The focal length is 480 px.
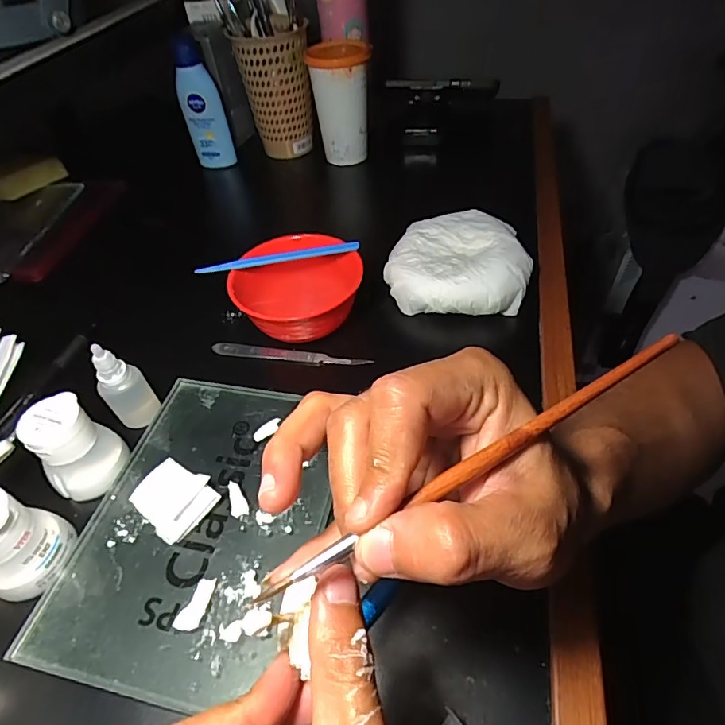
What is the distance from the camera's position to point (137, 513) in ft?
1.00

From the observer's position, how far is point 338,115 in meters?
0.58

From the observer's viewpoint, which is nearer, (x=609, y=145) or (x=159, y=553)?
(x=159, y=553)

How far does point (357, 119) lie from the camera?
23.22 inches

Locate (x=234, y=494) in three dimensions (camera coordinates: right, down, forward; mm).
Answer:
(-82, 84, 306)

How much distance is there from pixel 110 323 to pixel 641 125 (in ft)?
3.54

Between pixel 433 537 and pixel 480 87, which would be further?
pixel 480 87

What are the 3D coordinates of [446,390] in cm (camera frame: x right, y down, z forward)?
(2.8, 1.0, 16.2)

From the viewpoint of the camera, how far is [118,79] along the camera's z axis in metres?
0.66

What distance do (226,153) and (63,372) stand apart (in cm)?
37.6

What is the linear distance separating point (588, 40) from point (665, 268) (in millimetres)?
456

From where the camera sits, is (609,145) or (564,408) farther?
(609,145)

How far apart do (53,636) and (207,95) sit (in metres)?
0.57

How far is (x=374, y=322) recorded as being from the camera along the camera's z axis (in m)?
0.44

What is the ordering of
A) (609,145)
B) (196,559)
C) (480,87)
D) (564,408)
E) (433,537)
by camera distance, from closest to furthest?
(433,537) < (564,408) < (196,559) < (480,87) < (609,145)

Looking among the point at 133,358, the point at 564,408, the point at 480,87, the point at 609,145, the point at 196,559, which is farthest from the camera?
the point at 609,145

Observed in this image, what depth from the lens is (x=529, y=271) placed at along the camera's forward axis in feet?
1.35

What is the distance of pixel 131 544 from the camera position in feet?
0.97

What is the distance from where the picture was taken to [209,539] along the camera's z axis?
29.7 cm

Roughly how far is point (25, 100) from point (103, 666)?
2.277 feet

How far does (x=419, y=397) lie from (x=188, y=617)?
0.20 m

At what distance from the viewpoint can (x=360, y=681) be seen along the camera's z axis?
14.3 centimetres

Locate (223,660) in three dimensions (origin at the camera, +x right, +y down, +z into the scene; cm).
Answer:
(-7.3, 15.6, 24.9)
